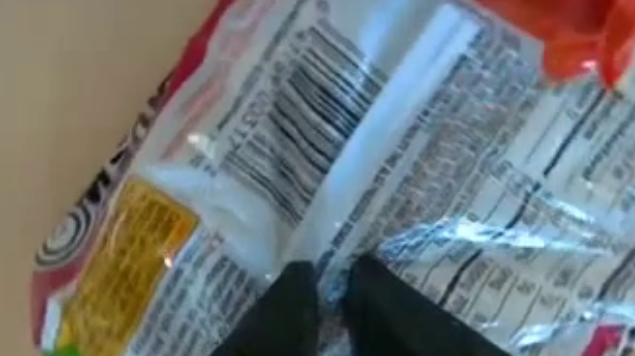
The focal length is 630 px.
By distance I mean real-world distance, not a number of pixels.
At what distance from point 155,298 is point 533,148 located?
65 mm

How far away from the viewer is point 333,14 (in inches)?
3.85

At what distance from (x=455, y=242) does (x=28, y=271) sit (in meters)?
0.075

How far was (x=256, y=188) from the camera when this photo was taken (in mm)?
100

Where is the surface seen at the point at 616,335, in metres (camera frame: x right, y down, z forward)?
(0.050, 0.027, 0.110)

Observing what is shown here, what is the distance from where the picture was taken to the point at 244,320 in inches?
3.22

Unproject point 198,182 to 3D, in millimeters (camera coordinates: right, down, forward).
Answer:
(-19, 1, 100)

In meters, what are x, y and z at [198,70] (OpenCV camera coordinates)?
(-0.020, -0.018, 0.102)

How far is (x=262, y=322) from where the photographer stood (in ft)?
0.265

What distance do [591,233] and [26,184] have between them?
9.6 centimetres

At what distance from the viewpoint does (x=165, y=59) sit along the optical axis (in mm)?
109

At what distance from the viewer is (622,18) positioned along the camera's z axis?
0.092 meters

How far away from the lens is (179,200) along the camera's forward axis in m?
0.100

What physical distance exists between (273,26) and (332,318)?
4.7 centimetres

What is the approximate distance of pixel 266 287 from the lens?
0.332ft

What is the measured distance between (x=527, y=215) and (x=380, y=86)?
3.2 centimetres

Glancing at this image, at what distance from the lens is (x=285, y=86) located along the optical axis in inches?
3.92
